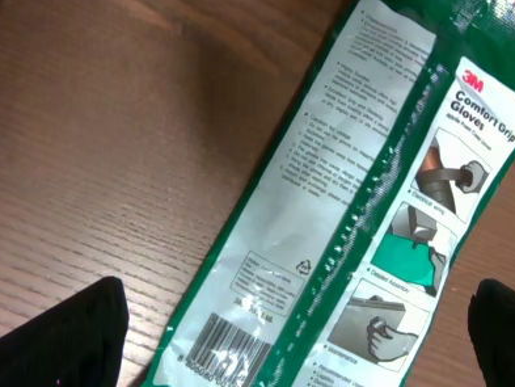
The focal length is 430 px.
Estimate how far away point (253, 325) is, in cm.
22.2
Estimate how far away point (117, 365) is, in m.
0.10
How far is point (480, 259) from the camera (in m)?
0.27
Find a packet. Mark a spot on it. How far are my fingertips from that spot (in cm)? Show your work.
Where the fingertips would meet: at (291, 302), depth ~ 9.5 cm
Packet: at (442, 64), depth ~ 24.4 cm
Ahead = object depth - fingertip depth = 24.4 - 9.5 = 14.9 cm
Right of the fingertips ~ 8.5 cm
Down from the fingertips ~ -8.4 cm
Distance = sqrt(ahead**2 + right**2 + down**2) = sqrt(14.9**2 + 8.5**2 + (-8.4)**2) = 19.1 cm
